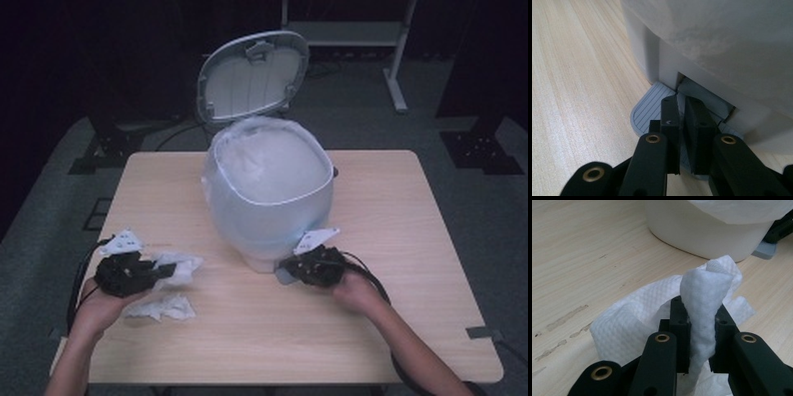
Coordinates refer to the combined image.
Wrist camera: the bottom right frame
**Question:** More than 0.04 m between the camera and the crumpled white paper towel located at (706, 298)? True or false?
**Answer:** true

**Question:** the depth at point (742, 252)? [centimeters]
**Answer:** 23.6 cm

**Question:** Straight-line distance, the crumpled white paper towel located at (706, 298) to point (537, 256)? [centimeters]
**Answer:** 25.5 cm

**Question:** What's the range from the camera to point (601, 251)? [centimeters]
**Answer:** 25.7 cm

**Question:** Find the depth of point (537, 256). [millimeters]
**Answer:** 248 mm

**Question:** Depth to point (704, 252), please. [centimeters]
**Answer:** 24.6 cm

